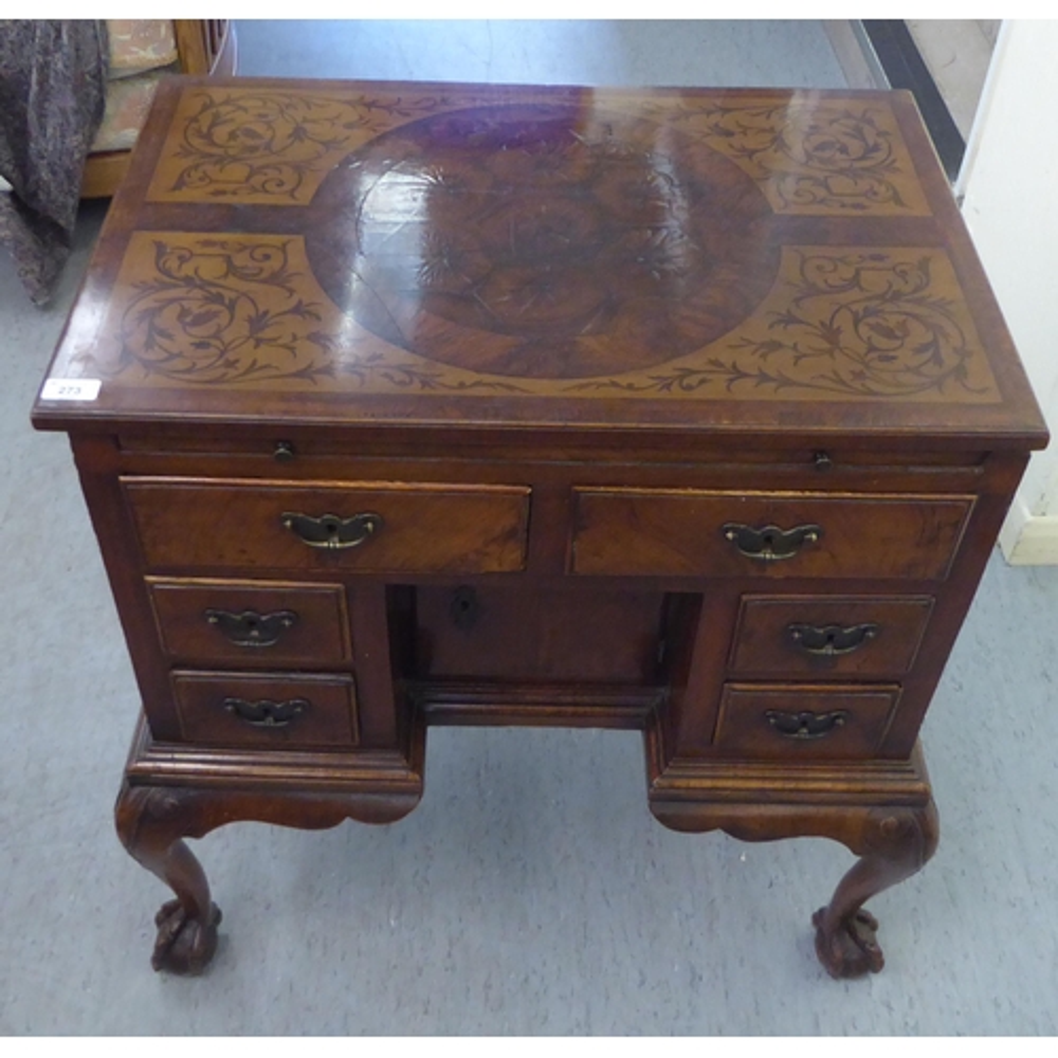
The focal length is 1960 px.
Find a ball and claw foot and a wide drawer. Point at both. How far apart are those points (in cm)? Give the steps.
Ball and claw foot: at (185, 940), depth ≈ 190.9 cm
Wide drawer: at (326, 525), depth ≈ 153.6 cm
Gap in the image plane ≈ 44.0 cm
Depth gap = 190.9 − 153.6 = 37.3 cm
Distance = √(gap in the image plane² + depth gap²) = √(44.0² + 37.3²) = 57.7 cm
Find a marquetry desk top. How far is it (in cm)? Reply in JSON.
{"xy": [534, 451], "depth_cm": 149.7}
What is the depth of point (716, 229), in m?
1.671
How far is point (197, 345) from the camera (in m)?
1.525
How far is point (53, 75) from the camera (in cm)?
253.4
